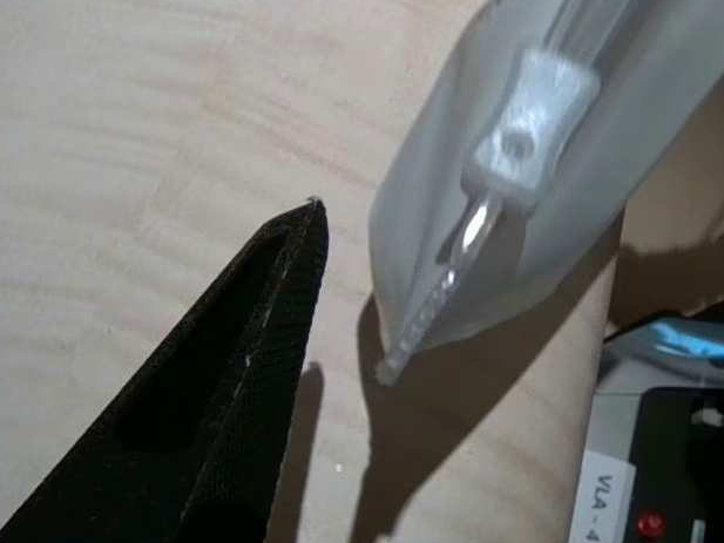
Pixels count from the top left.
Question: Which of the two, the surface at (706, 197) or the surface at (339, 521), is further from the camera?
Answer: the surface at (706, 197)

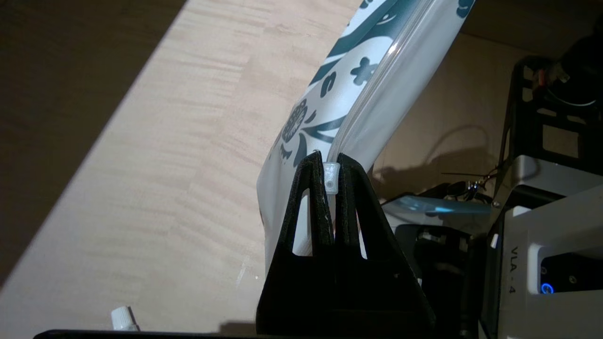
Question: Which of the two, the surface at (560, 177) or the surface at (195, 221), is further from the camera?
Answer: the surface at (560, 177)

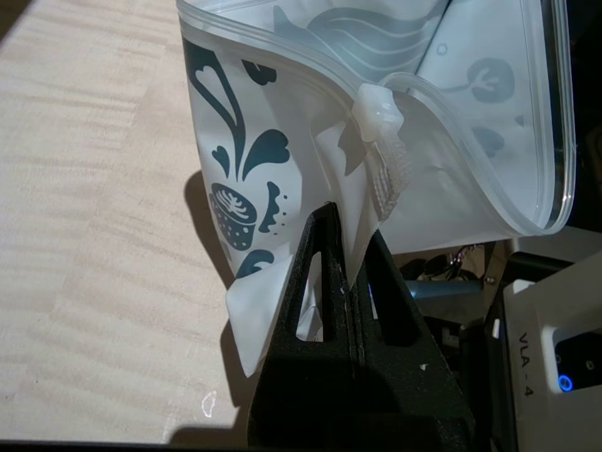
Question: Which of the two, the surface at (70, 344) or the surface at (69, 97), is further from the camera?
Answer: the surface at (69, 97)

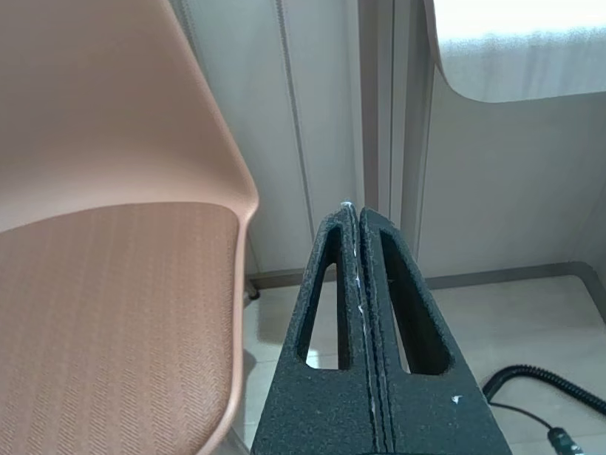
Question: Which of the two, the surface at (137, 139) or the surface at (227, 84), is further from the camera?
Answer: the surface at (227, 84)

